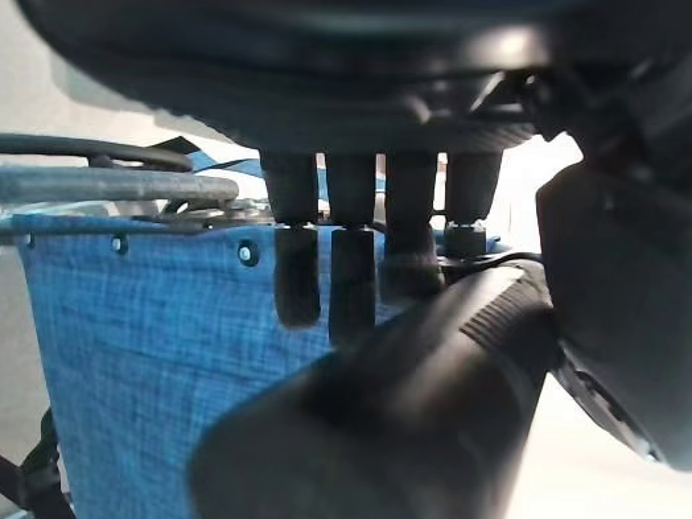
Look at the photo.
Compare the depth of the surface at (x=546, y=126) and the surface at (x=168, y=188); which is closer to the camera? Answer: The surface at (x=546, y=126)
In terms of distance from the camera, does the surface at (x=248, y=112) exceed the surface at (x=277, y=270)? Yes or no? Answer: No
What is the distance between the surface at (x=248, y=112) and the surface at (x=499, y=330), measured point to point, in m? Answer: 0.060 m
